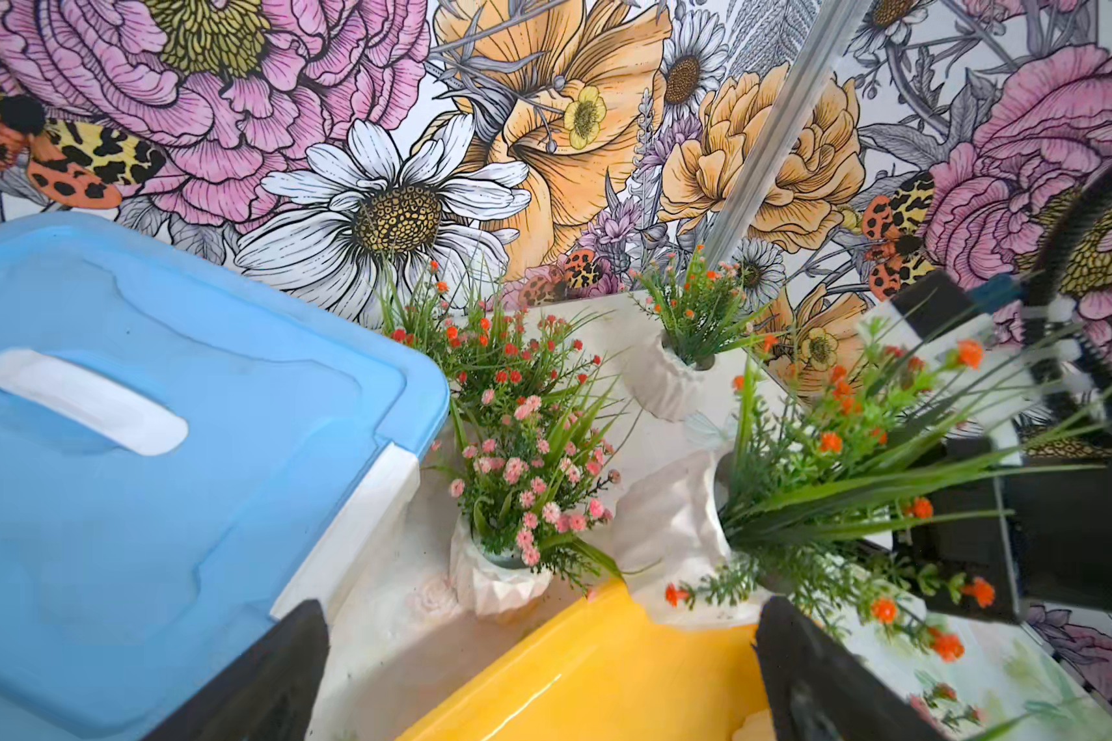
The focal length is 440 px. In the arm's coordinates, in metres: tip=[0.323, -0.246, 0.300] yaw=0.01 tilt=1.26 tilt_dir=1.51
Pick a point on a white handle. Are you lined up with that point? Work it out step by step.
White handle: pixel (47, 380)
Going straight down, the gripper lands at: (485, 724)
Gap right in the image ≈ -0.244 m
Gap up in the image ≈ 0.129 m
Image right, in the arm's axes = (cos(yaw), sin(yaw)) = (cos(0.01), sin(0.01)) = (1.000, 0.010)
Image up, in the arm's axes = (-sin(yaw), cos(yaw)) = (-0.010, 1.000)
Move = gap right · image right + gap up · image up = -0.244 · (1.000, 0.010) + 0.129 · (-0.010, 1.000) = (-0.245, 0.127) m
Goal = tip + move = (0.323, -0.246) + (-0.245, 0.127) = (0.078, -0.119) m
Distance to move = √((-0.245)² + 0.127²) = 0.276 m
Lined up (within 0.02 m)? 0.276 ≥ 0.02, so no
